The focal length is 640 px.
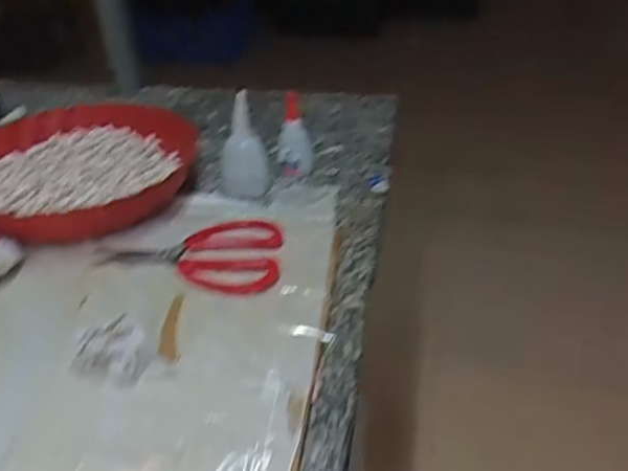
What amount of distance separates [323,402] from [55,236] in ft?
0.99

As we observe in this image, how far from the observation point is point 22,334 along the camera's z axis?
48.2 cm

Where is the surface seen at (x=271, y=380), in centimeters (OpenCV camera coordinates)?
(-3.0, 10.1, 44.7)

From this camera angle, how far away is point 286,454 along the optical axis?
1.314ft

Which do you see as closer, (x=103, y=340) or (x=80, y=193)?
(x=103, y=340)

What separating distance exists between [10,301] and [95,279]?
0.232 feet

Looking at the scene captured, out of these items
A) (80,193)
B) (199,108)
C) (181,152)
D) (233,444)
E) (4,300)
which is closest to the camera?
(233,444)

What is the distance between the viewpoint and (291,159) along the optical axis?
0.68 metres

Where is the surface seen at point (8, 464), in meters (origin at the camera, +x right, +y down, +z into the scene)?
(-0.192, 0.144, 0.397)

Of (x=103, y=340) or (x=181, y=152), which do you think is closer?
(x=103, y=340)

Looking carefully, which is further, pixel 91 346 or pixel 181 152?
pixel 181 152

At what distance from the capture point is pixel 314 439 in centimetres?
41.7

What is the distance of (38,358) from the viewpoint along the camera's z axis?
0.45 meters

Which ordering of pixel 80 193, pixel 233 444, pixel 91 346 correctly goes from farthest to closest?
1. pixel 80 193
2. pixel 91 346
3. pixel 233 444

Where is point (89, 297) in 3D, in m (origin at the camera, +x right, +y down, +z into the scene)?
(-0.187, 0.052, 0.527)

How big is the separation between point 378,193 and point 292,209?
0.10m

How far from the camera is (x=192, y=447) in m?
0.41

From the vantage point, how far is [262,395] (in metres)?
0.44

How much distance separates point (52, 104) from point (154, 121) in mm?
249

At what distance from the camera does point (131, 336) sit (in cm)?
45.3

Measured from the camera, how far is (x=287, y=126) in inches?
26.31

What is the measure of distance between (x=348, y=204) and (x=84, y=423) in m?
0.33

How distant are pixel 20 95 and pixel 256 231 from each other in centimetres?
53.4
